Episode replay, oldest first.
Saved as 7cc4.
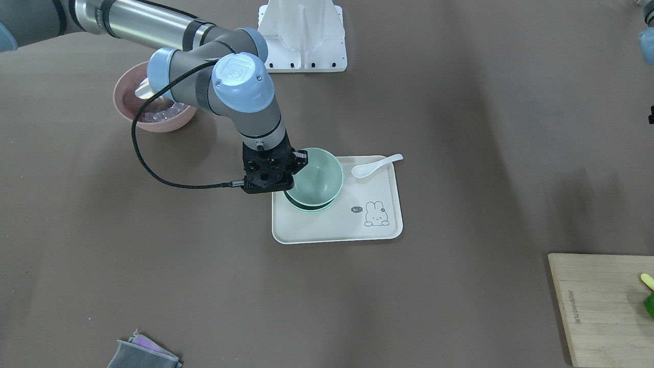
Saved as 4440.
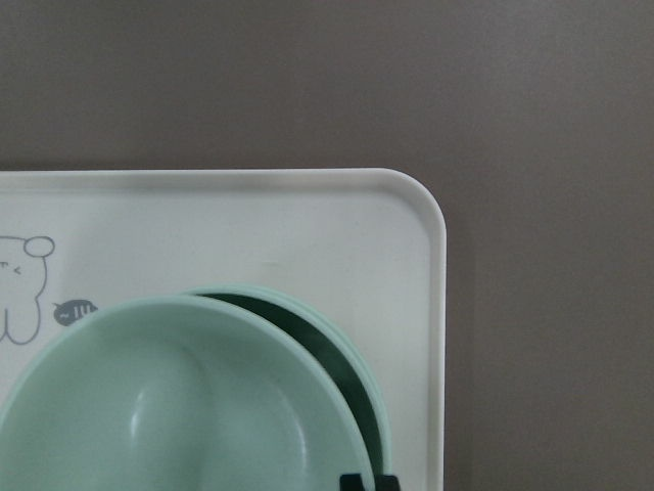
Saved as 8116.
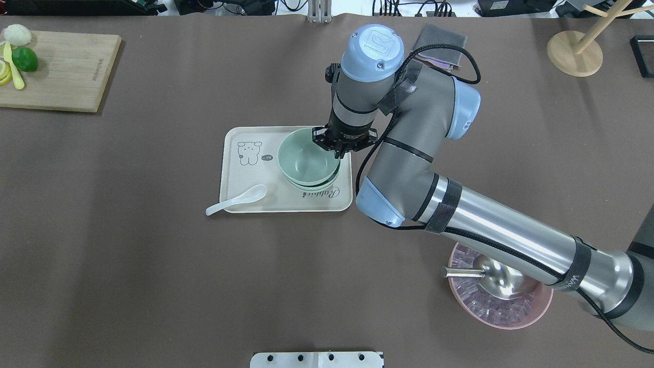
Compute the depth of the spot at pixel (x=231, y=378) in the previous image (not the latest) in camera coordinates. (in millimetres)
Depth: 212 mm.
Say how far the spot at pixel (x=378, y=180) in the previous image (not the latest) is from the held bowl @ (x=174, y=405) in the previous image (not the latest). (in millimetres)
Roughly 145 mm in a straight line.
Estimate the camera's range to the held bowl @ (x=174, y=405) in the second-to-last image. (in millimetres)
Maybe 210 mm.
